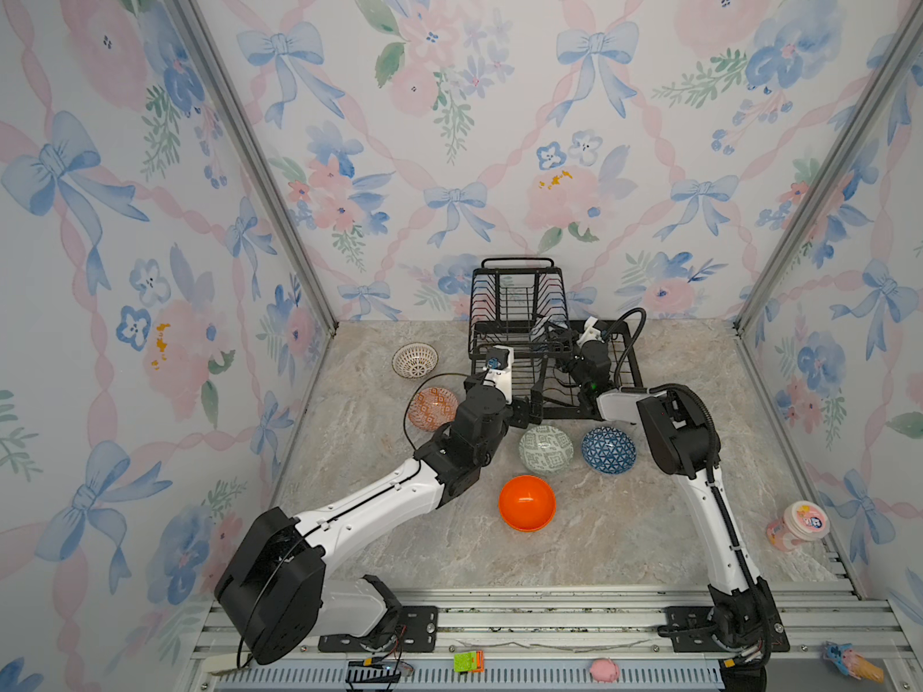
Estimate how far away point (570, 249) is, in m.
1.081
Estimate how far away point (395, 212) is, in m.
1.003
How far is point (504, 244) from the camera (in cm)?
106.8
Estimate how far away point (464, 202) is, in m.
0.983
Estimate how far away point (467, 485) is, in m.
0.611
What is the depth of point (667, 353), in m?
1.162
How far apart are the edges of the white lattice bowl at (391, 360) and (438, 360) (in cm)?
11.7
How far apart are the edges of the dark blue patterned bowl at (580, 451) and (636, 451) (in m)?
0.120
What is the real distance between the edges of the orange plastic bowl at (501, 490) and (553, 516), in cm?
11.2
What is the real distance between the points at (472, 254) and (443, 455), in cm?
63.7
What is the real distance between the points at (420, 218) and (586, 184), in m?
0.387
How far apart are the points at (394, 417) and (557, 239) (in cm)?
58.7
